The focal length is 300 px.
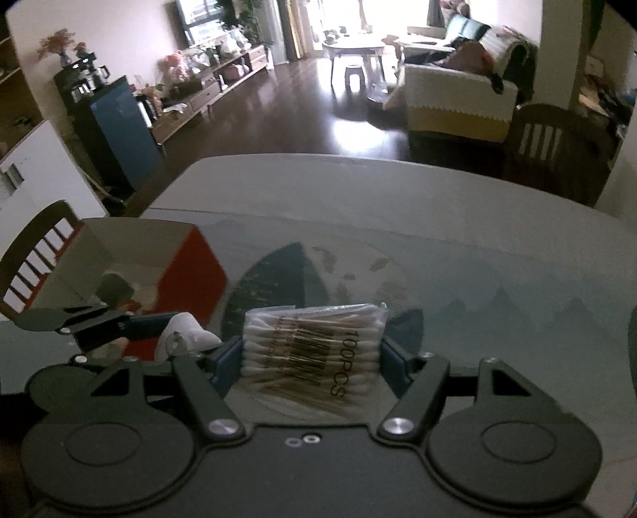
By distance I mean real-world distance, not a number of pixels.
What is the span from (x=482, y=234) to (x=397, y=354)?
14.01 inches

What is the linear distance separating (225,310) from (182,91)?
300.7 centimetres

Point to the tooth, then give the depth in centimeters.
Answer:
[185, 332], 19.5 centimeters

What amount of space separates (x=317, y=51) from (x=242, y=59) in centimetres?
155.2

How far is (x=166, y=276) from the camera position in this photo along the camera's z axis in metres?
0.278

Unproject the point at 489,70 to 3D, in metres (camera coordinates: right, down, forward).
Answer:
(1.059, -1.225, 1.224)

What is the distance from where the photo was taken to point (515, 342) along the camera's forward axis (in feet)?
0.929

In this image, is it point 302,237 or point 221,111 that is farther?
point 221,111

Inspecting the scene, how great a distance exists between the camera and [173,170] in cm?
212.2

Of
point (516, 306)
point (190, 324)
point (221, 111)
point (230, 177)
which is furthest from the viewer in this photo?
point (221, 111)

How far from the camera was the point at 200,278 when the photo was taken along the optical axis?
33.7 cm

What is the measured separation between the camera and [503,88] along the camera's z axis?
1179 mm

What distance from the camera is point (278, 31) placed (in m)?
3.330

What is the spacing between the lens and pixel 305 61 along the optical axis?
3.745 m

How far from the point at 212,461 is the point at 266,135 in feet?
8.281

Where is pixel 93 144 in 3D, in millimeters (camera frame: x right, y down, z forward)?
(-1704, -1004, 1662)

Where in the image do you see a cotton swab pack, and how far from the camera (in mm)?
(314,355), 128 mm

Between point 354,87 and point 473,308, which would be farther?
point 354,87

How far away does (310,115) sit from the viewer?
7.814 feet
